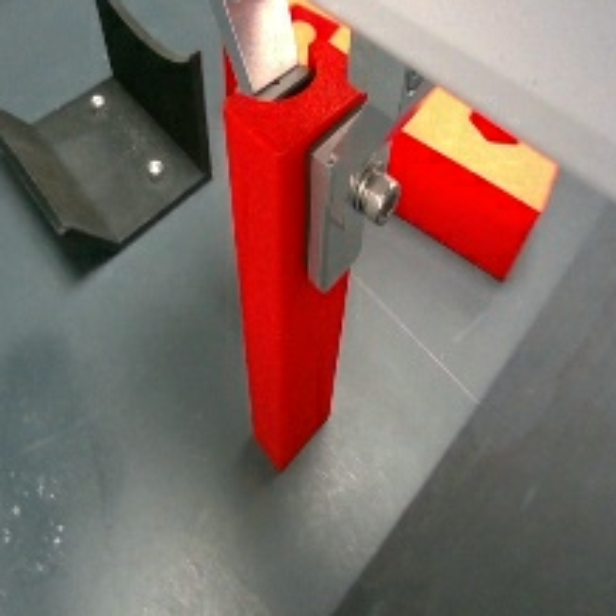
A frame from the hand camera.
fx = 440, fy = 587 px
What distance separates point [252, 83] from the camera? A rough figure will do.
About 0.14 m from the camera.
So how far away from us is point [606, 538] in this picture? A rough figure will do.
Depth: 0.16 m.
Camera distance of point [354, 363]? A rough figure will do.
Close to 0.26 m.
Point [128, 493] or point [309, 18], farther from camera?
Point [309, 18] is the more distant one.
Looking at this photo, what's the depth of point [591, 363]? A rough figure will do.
Maybe 0.22 m.
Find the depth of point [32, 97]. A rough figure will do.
0.34 m from the camera.
